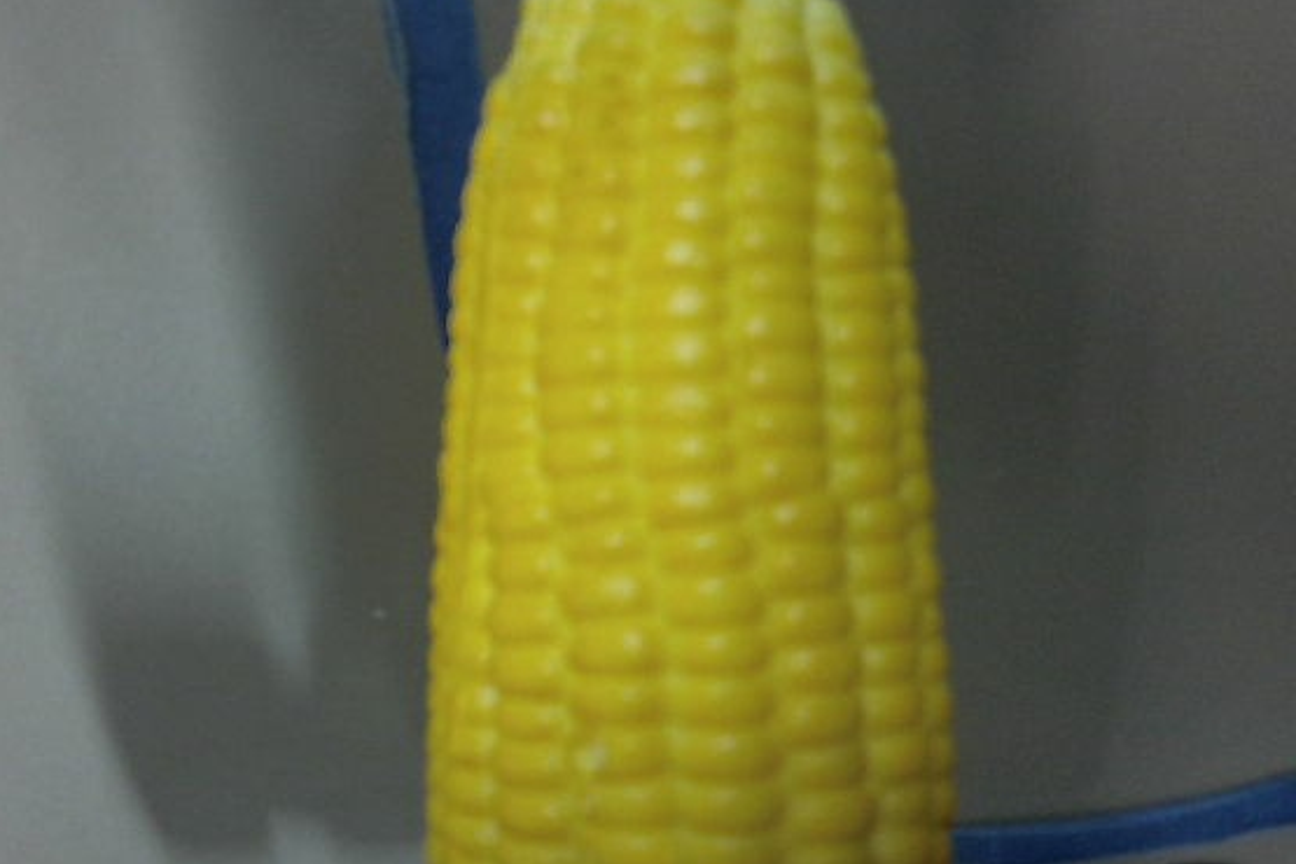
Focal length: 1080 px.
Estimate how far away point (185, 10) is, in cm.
12.4
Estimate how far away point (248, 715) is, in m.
0.144
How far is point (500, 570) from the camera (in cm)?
9.5
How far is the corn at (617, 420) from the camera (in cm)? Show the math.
Actual span ≈ 4.3 cm
Opposite edges: (447, 420), (923, 420)
Span in the image = 923 − 447 = 476 px
Distance = focal length × actual span / span in the image = 1080 × 4.3 / 476 = 9.8 cm
